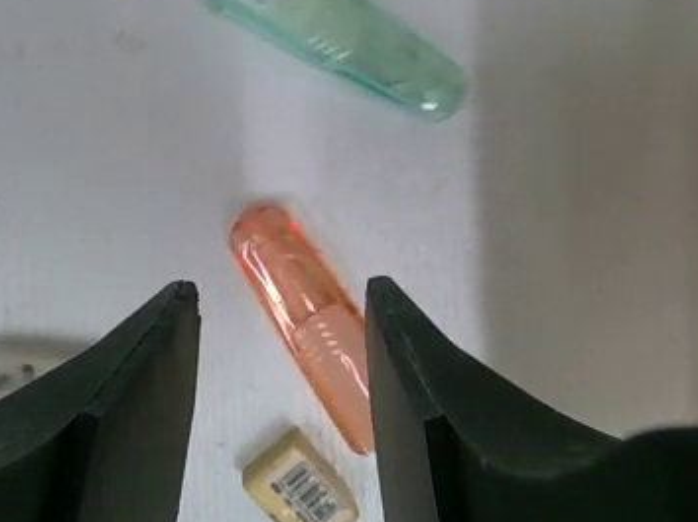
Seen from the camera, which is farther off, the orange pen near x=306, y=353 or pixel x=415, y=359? I think the orange pen near x=306, y=353.
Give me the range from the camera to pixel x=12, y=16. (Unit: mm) Looks like 223 mm.
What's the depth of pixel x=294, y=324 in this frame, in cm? About 24.4 cm from the camera.
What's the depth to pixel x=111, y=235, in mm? 237 mm from the camera.
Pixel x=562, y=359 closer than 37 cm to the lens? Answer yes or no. Yes
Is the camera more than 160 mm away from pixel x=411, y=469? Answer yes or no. No
